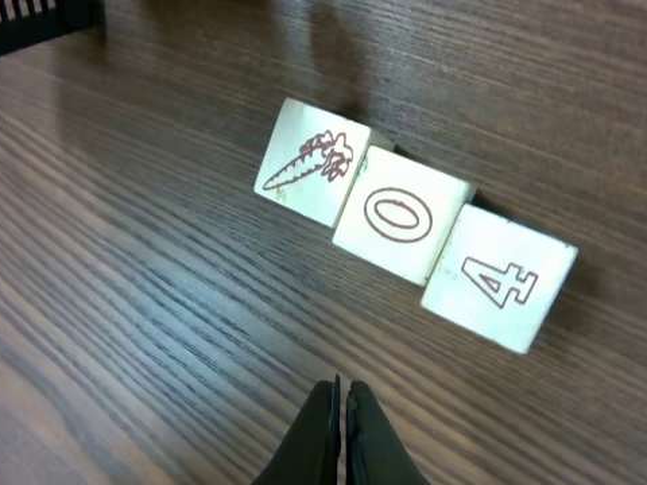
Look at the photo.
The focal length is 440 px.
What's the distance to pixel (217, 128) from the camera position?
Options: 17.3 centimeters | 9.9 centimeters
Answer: 17.3 centimeters
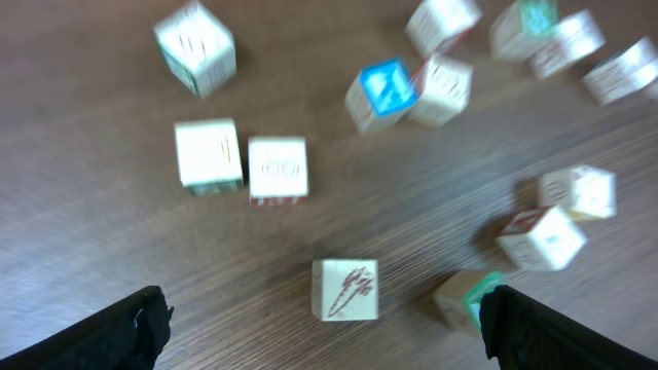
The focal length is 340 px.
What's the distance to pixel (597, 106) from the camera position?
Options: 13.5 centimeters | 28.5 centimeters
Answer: 28.5 centimeters
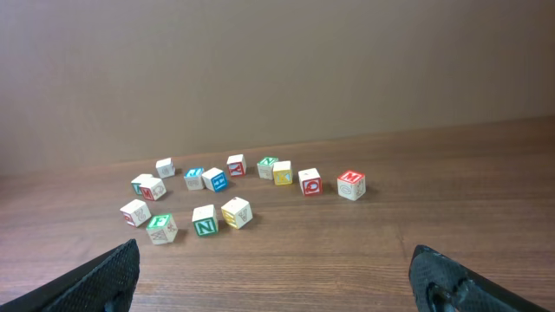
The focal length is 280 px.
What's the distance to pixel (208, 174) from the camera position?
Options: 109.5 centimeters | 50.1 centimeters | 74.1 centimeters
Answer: 50.1 centimeters
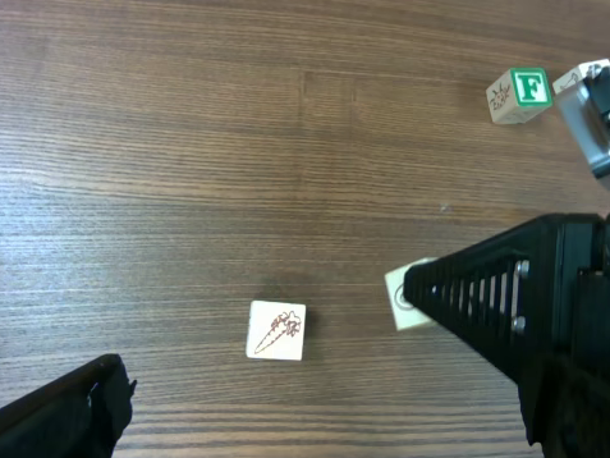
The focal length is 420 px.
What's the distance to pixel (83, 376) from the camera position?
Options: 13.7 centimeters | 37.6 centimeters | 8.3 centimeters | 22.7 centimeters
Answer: 8.3 centimeters
